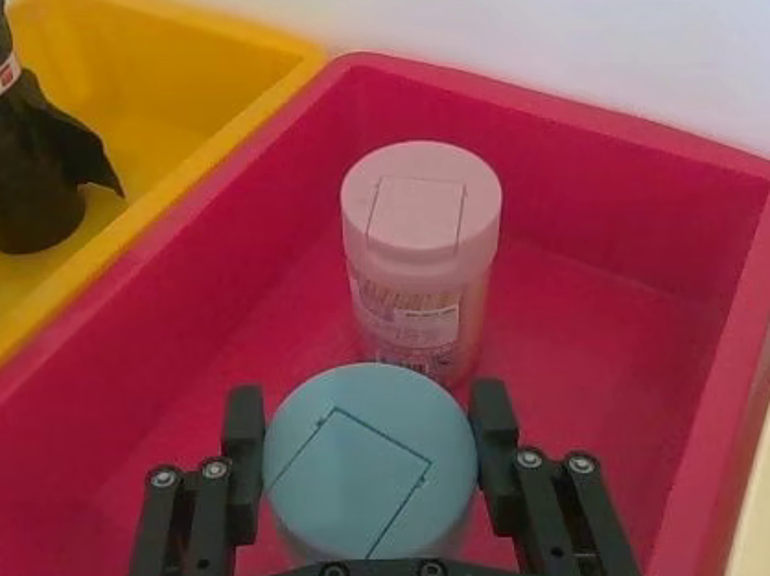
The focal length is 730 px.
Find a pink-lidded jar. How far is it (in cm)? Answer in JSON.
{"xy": [419, 203], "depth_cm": 22.1}
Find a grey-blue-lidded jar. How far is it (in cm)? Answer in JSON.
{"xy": [369, 466], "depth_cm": 15.4}
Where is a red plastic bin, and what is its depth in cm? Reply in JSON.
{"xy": [649, 232], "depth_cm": 27.6}
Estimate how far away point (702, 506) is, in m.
0.16
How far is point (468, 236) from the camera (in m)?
0.21
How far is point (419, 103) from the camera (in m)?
0.30
